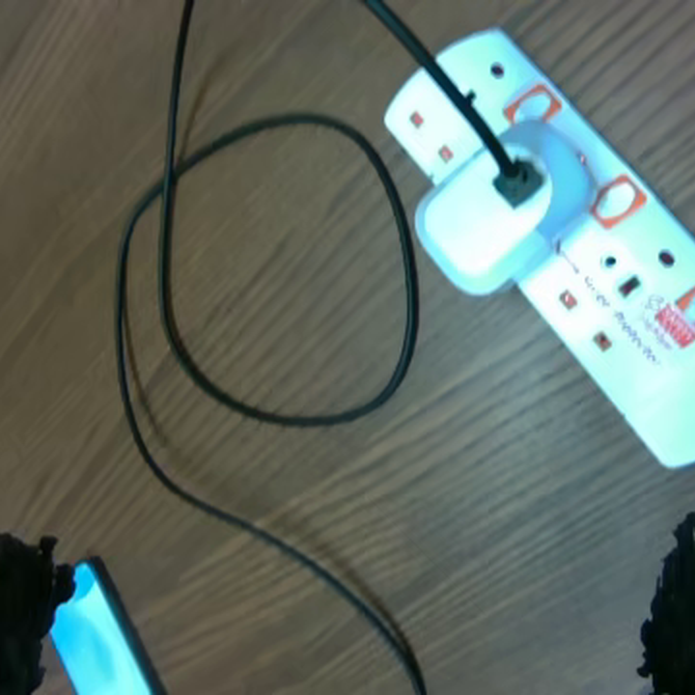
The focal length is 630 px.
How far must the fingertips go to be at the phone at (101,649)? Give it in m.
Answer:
0.418
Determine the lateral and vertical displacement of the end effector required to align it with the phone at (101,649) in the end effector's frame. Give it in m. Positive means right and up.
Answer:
[-0.180, -0.299]
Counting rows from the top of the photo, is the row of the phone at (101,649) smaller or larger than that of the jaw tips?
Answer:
larger
